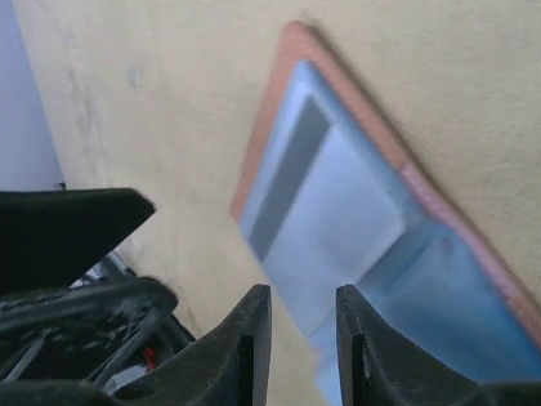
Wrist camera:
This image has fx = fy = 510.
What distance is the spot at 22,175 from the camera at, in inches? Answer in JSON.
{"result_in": 26}
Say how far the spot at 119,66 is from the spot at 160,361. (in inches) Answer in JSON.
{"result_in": 9}
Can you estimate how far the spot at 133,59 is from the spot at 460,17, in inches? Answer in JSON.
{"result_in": 9}
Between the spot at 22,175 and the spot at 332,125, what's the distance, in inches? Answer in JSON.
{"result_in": 24}
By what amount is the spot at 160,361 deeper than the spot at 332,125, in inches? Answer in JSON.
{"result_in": 11}
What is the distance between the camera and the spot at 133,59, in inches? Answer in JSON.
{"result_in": 12}
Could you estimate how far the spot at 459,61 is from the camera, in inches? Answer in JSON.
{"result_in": 5}
